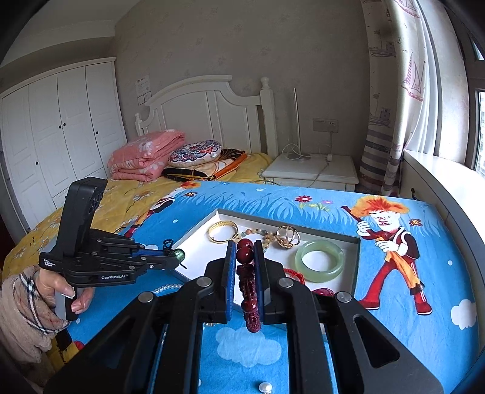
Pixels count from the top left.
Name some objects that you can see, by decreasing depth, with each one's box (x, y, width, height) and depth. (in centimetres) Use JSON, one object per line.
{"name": "pink folded quilt", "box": [108, 130, 77, 52], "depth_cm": 122.8}
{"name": "white patterned pillow", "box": [168, 140, 54, 28], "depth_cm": 110.4}
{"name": "white nightstand", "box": [262, 155, 97, 37], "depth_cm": 87.4}
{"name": "white shallow tray", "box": [173, 209, 187, 97], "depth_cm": 33.3}
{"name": "green jade bangle", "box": [295, 240, 49, 43], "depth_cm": 25.4}

